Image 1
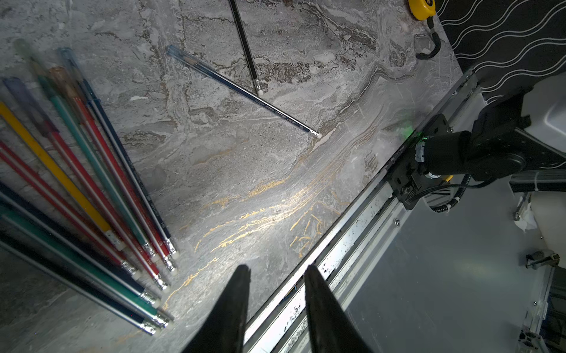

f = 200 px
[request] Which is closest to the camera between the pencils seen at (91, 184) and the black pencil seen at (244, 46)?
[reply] The pencils is nearer.
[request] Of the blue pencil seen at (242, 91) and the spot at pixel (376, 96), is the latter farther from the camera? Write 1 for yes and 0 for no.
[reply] 1
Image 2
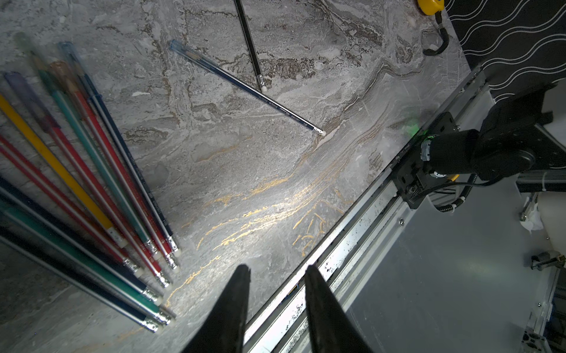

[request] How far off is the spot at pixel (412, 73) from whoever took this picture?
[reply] That's 35.4 centimetres.
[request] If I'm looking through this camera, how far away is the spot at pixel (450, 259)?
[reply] About 34.7 centimetres.
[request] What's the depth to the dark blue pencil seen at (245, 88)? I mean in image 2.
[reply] Approximately 22.8 centimetres.
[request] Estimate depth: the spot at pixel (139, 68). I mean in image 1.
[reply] 19.3 centimetres.
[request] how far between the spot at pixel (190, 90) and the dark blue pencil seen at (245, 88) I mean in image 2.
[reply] They're about 5.8 centimetres apart.
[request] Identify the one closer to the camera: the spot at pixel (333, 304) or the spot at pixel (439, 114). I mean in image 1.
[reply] the spot at pixel (333, 304)
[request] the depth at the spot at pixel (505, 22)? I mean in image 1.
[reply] Maybe 39.6 centimetres.
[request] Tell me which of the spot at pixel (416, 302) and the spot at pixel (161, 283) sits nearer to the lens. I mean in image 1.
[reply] I'd say the spot at pixel (161, 283).
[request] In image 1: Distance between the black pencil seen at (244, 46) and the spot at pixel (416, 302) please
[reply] I get 43.1 centimetres.
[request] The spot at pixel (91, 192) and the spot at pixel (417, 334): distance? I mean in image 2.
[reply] Just about 45.0 centimetres.
